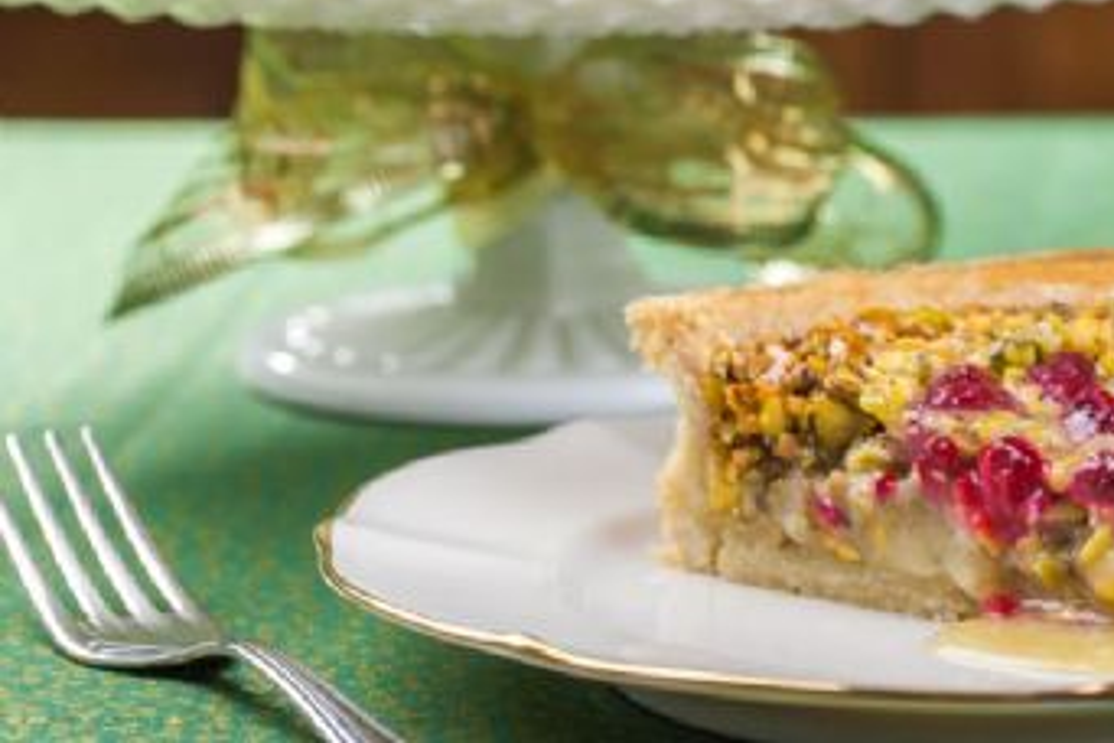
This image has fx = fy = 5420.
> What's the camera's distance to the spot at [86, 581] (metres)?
0.82 m
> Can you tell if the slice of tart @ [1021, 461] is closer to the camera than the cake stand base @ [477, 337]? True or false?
true
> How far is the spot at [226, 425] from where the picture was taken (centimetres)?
93 cm
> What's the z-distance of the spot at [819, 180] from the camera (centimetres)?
98 cm
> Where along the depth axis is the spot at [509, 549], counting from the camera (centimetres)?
79 cm
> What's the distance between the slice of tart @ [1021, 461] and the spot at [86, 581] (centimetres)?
15 cm
